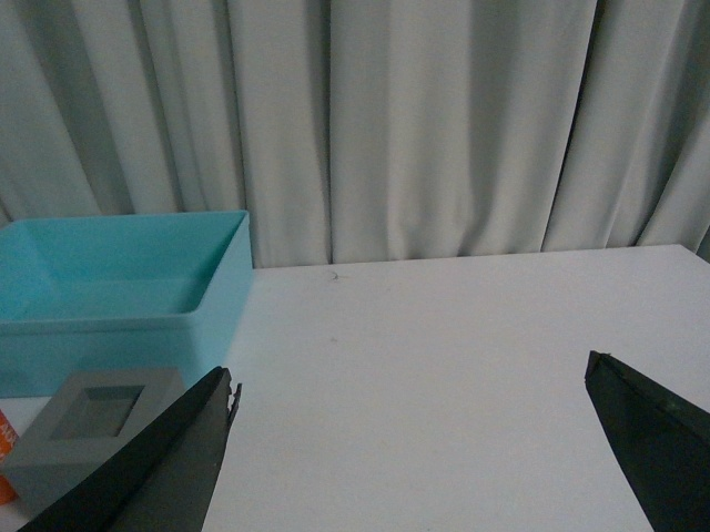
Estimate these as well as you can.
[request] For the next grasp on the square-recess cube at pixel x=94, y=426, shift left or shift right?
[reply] I'd say left.
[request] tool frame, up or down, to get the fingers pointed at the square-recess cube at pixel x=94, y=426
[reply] The gripper should go down.
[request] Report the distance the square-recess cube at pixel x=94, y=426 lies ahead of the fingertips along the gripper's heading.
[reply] Roughly 15.5 cm ahead of the tips.
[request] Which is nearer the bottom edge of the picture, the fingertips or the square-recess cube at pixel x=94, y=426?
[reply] The square-recess cube at pixel x=94, y=426 is nearer the bottom of the picture than the fingertips.
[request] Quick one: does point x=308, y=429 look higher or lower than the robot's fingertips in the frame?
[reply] Point x=308, y=429 is lower in the frame.
